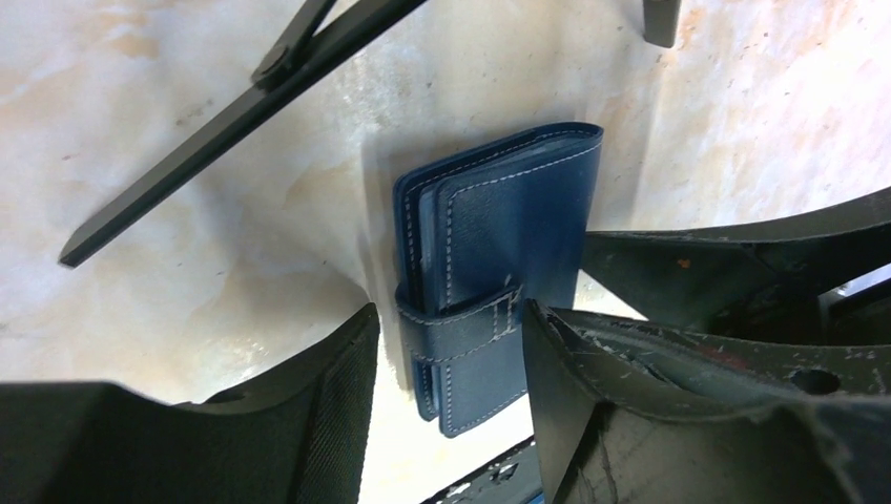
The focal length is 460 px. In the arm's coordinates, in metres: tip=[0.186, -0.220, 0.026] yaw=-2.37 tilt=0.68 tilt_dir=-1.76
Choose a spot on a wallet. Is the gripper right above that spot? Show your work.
Wallet: at (493, 205)
Where the gripper would land: (452, 311)
Error right in the picture ≈ 0.008 m
Error up in the picture ≈ 0.038 m
Picture right, in the arm's axes = (cos(yaw), sin(yaw)) = (cos(-2.37), sin(-2.37)) = (-0.717, -0.697)
Picture up, in the arm's axes = (-sin(yaw), cos(yaw)) = (0.697, -0.717)
Move = error right * picture right + error up * picture up = 0.008 * (-0.717, -0.697) + 0.038 * (0.697, -0.717) = (0.021, -0.033) m
Target = tip + move = (0.186, -0.220) + (0.021, -0.033) = (0.207, -0.253) m
Distance to move = sqrt(0.021^2 + (-0.033)^2) = 0.039 m
Lined up (within 0.02 m)? 0.039 >= 0.02, so no
